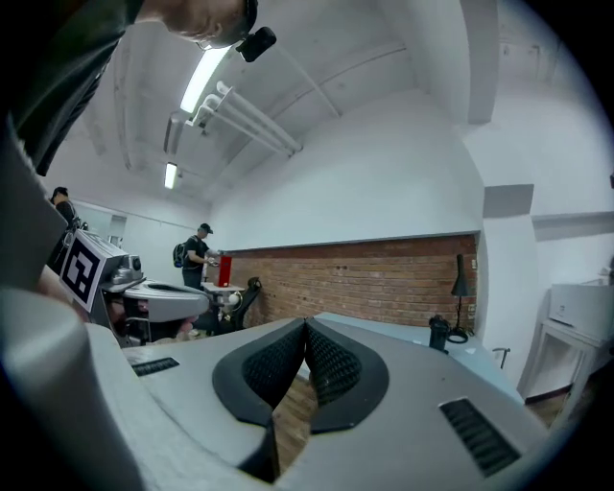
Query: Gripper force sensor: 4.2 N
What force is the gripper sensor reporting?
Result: The gripper force sensor is reporting 4.2 N.
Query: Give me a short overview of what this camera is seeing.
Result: This is a wide, fisheye view of an indoor workspace with white upper walls, a strip of exposed brick and pipes along the ceiling. A pair of dark, textured gripper fingers is in the foreground, with a light-coloured work surface beyond. Someone leans in at the top left, and a man in dark clothes stands further back.
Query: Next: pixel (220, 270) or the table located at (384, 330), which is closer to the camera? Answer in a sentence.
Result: That would be the table located at (384, 330).
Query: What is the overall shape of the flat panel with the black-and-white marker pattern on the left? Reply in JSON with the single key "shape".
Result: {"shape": "square"}
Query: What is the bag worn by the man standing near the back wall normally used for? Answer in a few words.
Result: Carrying belongings on the back
